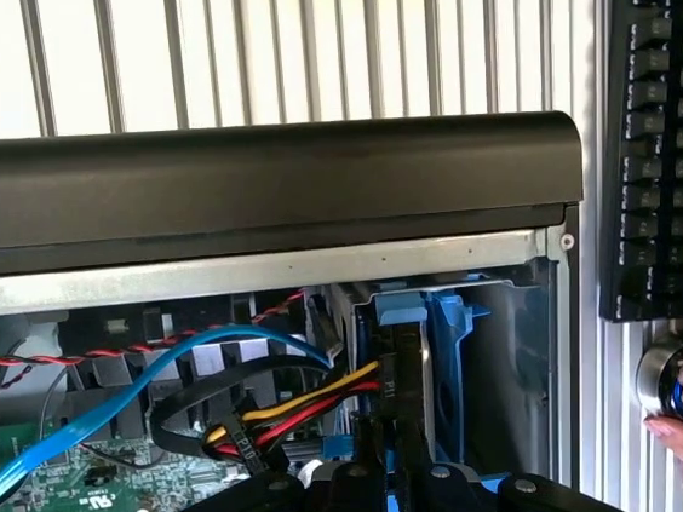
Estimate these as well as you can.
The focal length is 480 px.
From the spot at column 505, row 138, how far is the keyboard seen at column 670, row 137?
Answer: Approximately 23.2 cm
What's the depth of the spot at column 549, row 249 in this frame?
Answer: Approximately 15.2 cm
Need the farther of the keyboard seen at column 670, row 137 and the spot at column 124, row 172 from the camera.
Answer: The keyboard seen at column 670, row 137
Which is nearer to us in this shot, the spot at column 250, row 242 or the spot at column 648, row 356?
Answer: The spot at column 250, row 242
Estimate how far from the lens the spot at column 505, row 138 is.
Answer: Approximately 14.7 cm
In this picture, how far from the camera is the spot at column 529, row 145?
Answer: Approximately 14.7 cm
